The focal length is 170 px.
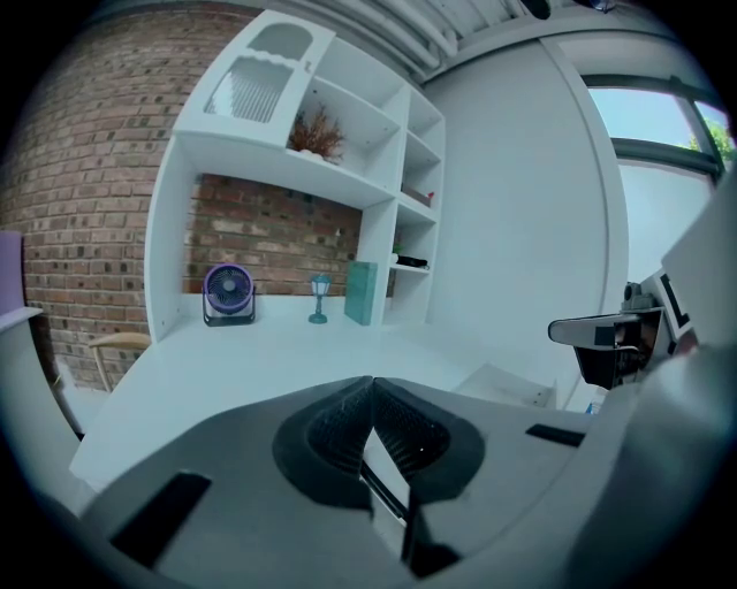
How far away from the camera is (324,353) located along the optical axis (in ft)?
1.394

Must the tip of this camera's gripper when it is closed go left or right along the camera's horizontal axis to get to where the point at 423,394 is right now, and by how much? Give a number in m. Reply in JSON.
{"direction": "right", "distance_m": 0.019}

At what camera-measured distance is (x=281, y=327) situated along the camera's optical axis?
538 mm

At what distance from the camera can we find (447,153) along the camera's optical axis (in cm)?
84.9

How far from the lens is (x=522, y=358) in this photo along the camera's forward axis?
0.580 metres

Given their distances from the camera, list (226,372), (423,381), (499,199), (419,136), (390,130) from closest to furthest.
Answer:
1. (226,372)
2. (423,381)
3. (390,130)
4. (499,199)
5. (419,136)

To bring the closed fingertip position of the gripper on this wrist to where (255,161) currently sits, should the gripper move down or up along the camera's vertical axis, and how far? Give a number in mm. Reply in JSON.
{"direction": "up", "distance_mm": 432}

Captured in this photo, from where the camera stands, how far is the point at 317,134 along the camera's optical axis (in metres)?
0.477

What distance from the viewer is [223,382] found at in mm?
238

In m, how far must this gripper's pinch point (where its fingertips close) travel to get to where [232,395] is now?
0.289

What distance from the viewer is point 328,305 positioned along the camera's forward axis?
76.7 centimetres

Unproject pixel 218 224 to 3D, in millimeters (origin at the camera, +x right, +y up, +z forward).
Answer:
(-572, 248, 507)

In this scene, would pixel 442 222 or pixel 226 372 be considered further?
pixel 442 222

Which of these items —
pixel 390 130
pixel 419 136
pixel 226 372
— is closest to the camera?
pixel 226 372

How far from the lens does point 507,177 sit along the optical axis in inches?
24.46

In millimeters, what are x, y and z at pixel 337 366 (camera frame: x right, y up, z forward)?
(-75, -174, 377)

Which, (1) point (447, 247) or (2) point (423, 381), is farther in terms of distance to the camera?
(1) point (447, 247)

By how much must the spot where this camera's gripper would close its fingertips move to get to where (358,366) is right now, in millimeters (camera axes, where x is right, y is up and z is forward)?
(-36, -126, 280)

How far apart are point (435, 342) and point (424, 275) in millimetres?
338

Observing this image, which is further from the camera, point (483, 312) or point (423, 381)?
point (483, 312)

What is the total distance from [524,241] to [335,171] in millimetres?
796

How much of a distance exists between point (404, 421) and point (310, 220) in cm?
81.0

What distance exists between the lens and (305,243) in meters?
0.737

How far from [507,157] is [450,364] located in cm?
100.5

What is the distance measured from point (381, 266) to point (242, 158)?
579mm

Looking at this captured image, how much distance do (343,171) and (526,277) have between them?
0.812 m

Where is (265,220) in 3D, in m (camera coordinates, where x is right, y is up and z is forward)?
(-0.425, 0.286, 0.614)
